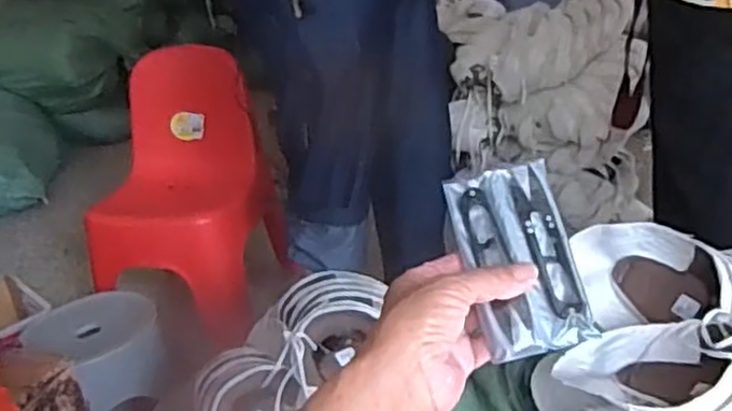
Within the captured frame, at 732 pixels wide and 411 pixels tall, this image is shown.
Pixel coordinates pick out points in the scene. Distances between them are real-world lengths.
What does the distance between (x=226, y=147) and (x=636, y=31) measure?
3.036 feet

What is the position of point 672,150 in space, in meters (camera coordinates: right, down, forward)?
(0.519, -0.094, 1.263)

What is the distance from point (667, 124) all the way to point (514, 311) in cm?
92.4

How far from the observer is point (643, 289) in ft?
3.186

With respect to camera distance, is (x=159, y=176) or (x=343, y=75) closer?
(x=343, y=75)

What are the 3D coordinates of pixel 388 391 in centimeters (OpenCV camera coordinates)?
(1.2, 10.0, 40.2)

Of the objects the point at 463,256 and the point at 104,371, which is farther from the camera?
the point at 104,371

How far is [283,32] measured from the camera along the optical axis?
114.4cm

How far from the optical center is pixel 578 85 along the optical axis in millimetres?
1712

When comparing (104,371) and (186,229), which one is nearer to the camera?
(104,371)

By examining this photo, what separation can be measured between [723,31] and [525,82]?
592mm

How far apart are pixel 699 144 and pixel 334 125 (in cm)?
60.2

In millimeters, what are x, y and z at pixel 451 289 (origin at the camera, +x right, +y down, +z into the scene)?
(50, 49, 432)

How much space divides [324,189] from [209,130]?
515 mm

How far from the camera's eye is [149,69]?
1738mm

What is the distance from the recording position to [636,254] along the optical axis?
3.226ft

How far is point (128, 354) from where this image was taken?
4.641 feet

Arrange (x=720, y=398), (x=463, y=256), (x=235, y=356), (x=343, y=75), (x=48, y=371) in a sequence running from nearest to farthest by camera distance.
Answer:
(x=463, y=256)
(x=720, y=398)
(x=48, y=371)
(x=235, y=356)
(x=343, y=75)

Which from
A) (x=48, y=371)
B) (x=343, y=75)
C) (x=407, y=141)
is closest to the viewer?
(x=48, y=371)

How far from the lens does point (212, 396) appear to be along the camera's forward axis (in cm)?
99.2

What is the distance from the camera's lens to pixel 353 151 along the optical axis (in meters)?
1.296

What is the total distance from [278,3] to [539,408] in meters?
0.714

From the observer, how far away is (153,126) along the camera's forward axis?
1737 mm
